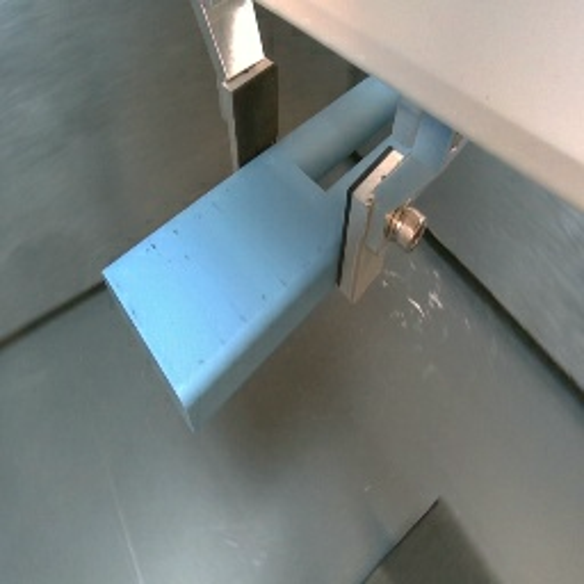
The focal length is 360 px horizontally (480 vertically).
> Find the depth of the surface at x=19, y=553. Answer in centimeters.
18.1 cm
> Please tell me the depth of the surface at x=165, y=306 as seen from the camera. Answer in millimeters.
111 mm
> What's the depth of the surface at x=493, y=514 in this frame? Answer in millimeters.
192 mm
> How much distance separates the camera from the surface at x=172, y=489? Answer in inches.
7.7 in
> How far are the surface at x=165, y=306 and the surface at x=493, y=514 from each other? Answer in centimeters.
19.2 cm
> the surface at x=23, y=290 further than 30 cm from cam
No
